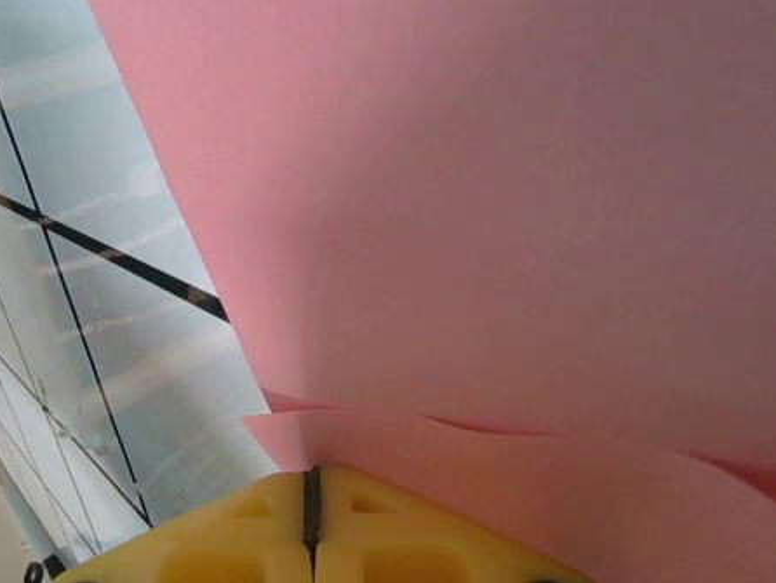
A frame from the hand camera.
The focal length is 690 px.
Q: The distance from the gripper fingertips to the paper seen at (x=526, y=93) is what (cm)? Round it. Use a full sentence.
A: The paper seen at (x=526, y=93) is located 7 cm from the end effector's fingertips.
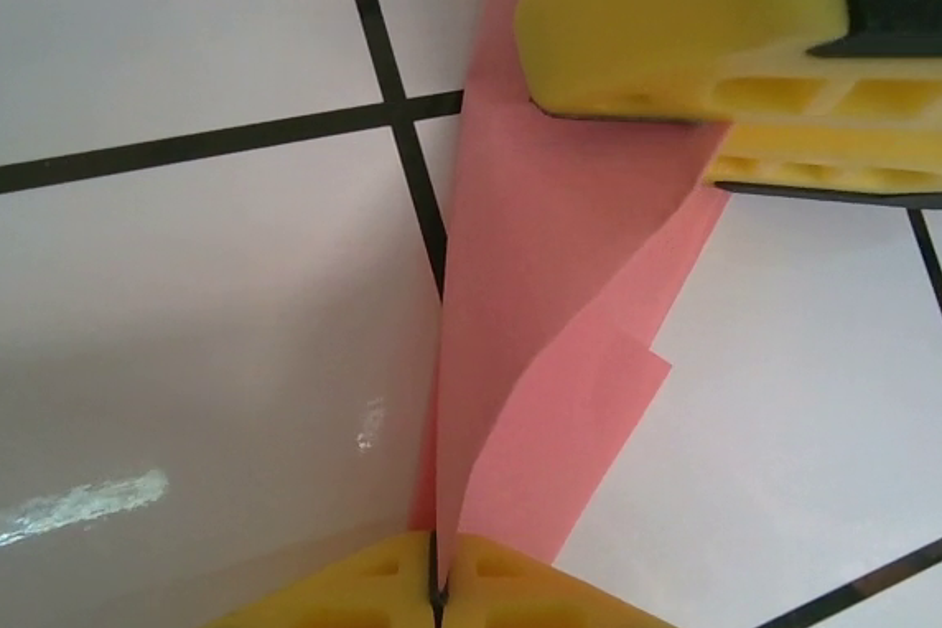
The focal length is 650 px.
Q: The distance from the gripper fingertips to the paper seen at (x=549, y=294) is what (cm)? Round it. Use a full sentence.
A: The paper seen at (x=549, y=294) is located 4 cm from the end effector's fingertips.
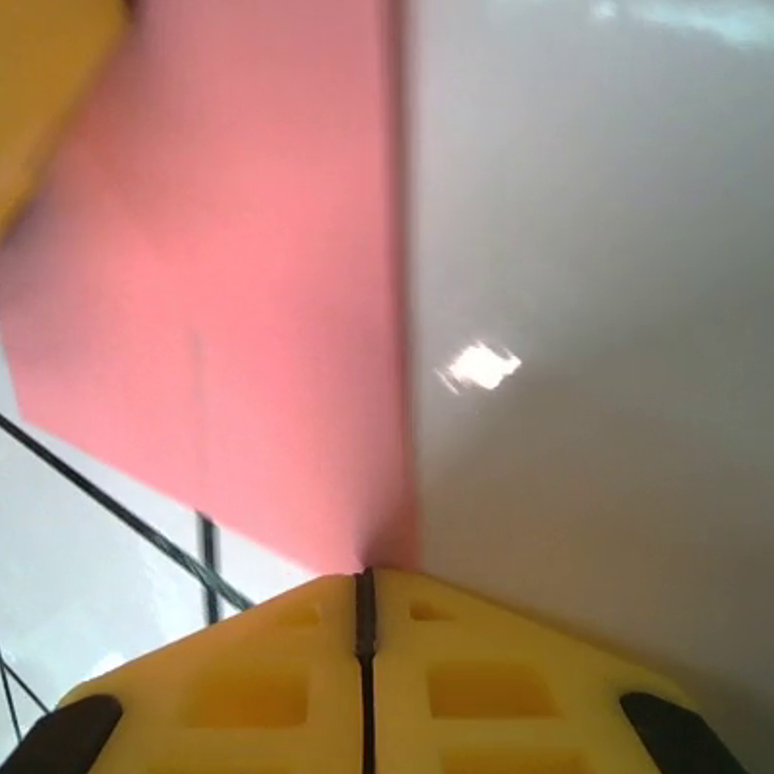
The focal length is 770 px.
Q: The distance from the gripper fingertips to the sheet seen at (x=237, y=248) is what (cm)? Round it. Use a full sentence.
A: The sheet seen at (x=237, y=248) is located 5 cm from the end effector's fingertips.
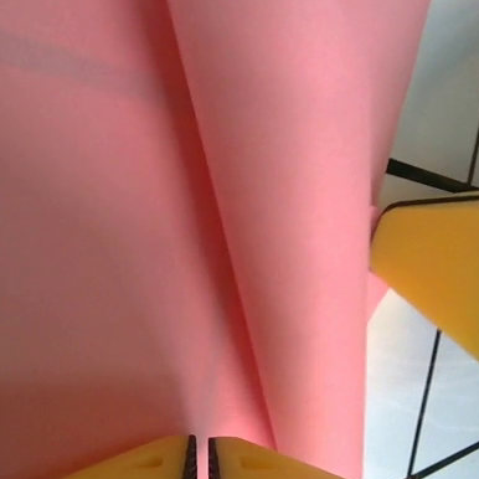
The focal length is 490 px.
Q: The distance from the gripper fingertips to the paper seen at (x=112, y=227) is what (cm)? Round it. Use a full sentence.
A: The paper seen at (x=112, y=227) is located 5 cm from the end effector's fingertips.
